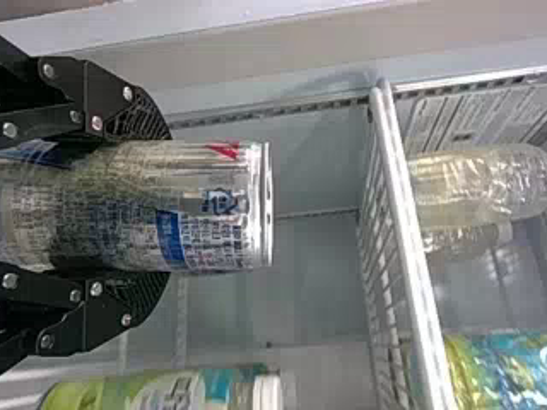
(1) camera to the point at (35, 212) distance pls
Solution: 13.9 cm
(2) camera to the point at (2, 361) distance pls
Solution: 10.0 cm
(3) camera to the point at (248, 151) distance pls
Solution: 14.3 cm
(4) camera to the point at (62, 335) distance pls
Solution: 11.5 cm
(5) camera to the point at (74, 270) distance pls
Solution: 14.1 cm
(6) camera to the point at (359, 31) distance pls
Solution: 24.4 cm
